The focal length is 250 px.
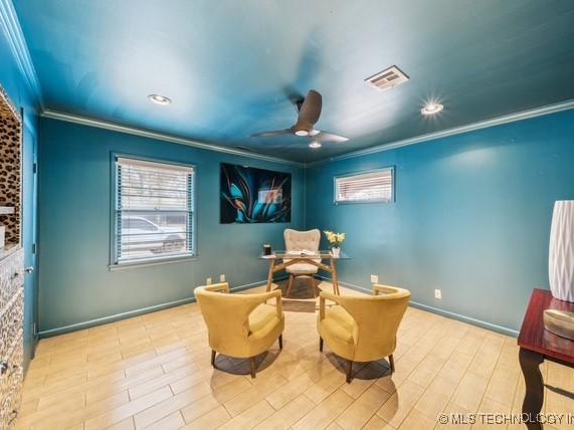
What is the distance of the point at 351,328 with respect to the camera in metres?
2.06

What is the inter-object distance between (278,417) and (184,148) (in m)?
3.31

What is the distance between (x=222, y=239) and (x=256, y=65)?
8.96 feet

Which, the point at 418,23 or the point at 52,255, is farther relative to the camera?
the point at 52,255

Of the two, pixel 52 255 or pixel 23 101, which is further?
pixel 52 255

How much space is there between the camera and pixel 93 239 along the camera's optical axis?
297 cm

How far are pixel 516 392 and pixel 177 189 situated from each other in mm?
4078

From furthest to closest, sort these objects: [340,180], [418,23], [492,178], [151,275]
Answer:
[340,180], [151,275], [492,178], [418,23]

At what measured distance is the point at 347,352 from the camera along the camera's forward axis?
1.93 m

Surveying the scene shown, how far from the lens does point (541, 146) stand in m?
2.38

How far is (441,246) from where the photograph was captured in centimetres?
310

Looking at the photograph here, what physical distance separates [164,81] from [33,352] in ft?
8.91

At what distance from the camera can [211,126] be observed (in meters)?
3.06

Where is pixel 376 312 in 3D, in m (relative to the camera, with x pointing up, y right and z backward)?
(-0.71, 0.65, -1.78)

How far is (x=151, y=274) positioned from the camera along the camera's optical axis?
335 centimetres

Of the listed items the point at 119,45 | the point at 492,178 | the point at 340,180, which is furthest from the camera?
the point at 340,180

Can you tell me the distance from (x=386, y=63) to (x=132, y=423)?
298 centimetres

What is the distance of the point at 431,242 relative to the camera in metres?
3.19

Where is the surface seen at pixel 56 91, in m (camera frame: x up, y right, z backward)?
(1.08, -2.01, -2.29)

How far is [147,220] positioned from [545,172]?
14.8 ft

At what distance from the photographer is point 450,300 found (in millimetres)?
3016

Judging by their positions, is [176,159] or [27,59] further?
[176,159]

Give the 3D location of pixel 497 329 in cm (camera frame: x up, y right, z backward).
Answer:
(-126, 233, -265)
